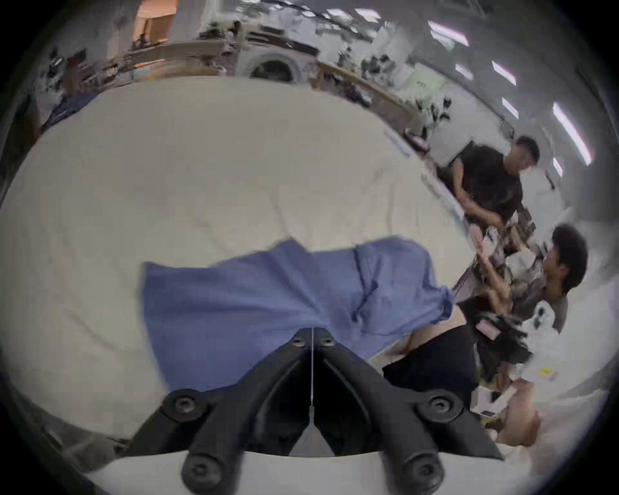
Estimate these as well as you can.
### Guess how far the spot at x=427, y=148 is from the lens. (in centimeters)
304.6 cm

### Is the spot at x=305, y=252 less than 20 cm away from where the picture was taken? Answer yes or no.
no

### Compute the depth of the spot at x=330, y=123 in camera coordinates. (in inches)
21.4 in

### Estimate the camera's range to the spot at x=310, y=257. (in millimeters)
235 mm

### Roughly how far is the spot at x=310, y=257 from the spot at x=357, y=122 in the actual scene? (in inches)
30.5 in

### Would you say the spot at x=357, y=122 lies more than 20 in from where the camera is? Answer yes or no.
yes

